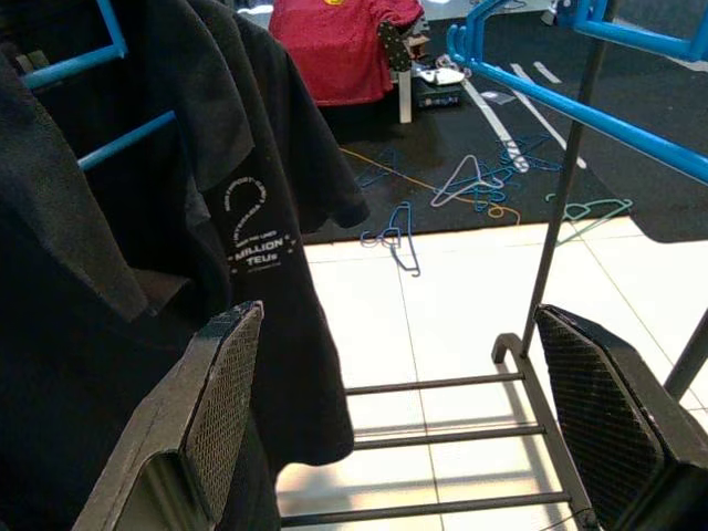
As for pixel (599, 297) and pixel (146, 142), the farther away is pixel (599, 297).
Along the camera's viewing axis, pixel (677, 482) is 0.066 m out.
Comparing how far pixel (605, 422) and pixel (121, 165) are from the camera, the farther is pixel (121, 165).
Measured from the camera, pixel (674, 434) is 0.067 m away.
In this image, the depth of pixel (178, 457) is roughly 0.068 m.
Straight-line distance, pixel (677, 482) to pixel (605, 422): 0.014 m.
